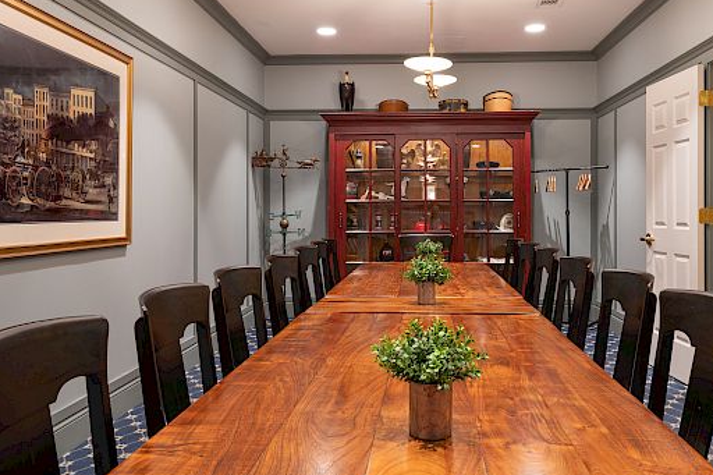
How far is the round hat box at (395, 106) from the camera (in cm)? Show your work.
Opposite edges: (377, 106), (408, 105)
Actual size: about 31.0 cm
Size in pixels = sqrt((408 - 377)^2 + (106 - 105)^2) = 31 px
Focal length: about 630 px
Distance = focal length * actual size / size in pixels = 630 * 31.0 / 31 = 630.0 cm
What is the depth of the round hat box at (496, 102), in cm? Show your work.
Opposite edges: (482, 100), (513, 100)
Actual size: about 30.3 cm
Size in pixels = 513 - 482 = 31 px
Distance = focal length * actual size / size in pixels = 630 * 30.3 / 31 = 615.8 cm
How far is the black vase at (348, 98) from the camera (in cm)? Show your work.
Opposite edges: (347, 81), (347, 111)
Actual size: about 30.5 cm
Size in pixels = 111 - 81 = 30 px
Distance = focal length * actual size / size in pixels = 630 * 30.5 / 30 = 640.5 cm
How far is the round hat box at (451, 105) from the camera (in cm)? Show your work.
Opposite edges: (438, 105), (468, 105)
Actual size: about 30.1 cm
Size in pixels = 468 - 438 = 30 px
Distance = focal length * actual size / size in pixels = 630 * 30.1 / 30 = 632.1 cm
